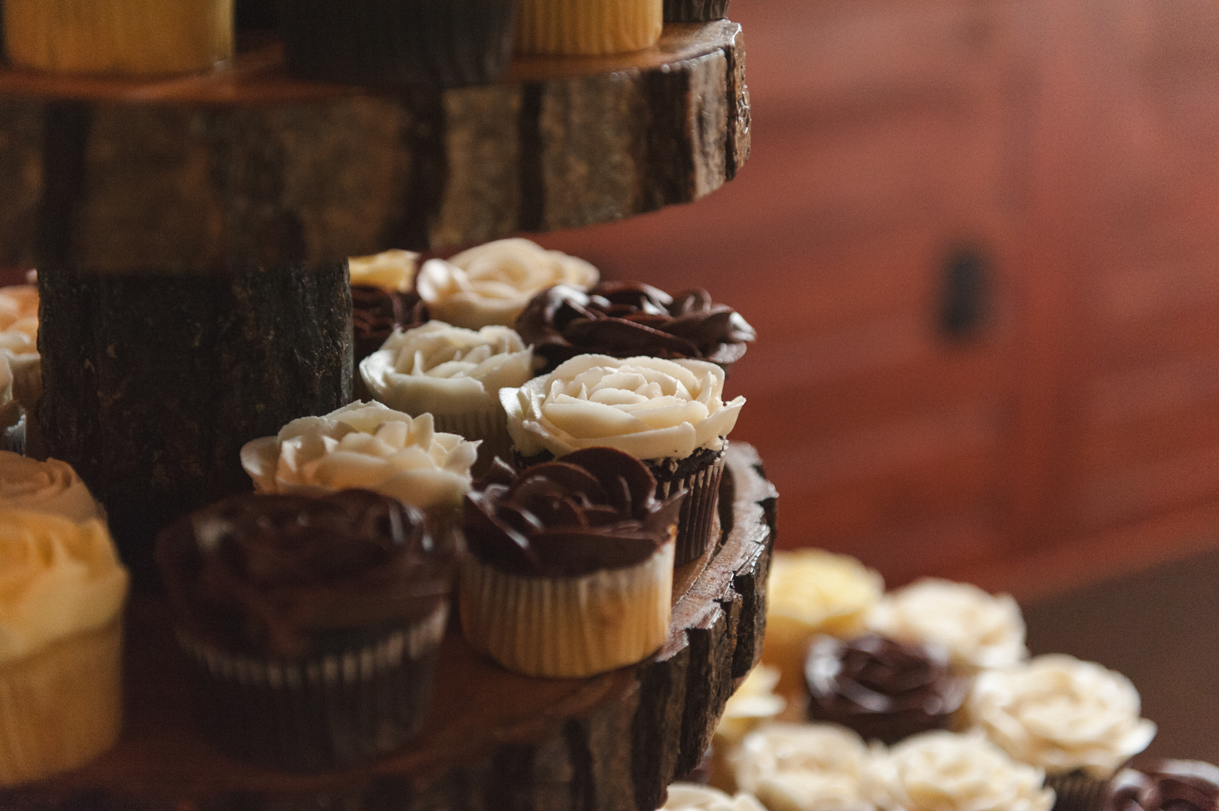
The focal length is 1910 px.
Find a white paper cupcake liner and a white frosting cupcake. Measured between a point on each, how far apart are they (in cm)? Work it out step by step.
White paper cupcake liner: pixel (568, 618), depth ≈ 53.0 cm
White frosting cupcake: pixel (363, 457), depth ≈ 54.1 cm
Offset in the image plane ≈ 7.3 cm
Depth offset = 54.1 - 53.0 = 1.1 cm
Total distance = √(offset in the image plane² + depth offset²) = √(7.3² + 1.1²) = 7.4 cm
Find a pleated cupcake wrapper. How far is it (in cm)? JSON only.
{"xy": [320, 699], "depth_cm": 49.4}
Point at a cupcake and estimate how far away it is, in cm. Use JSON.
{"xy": [308, 622], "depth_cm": 47.9}
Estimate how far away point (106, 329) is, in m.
0.560
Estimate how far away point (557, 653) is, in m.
0.535
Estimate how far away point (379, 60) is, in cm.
47.9
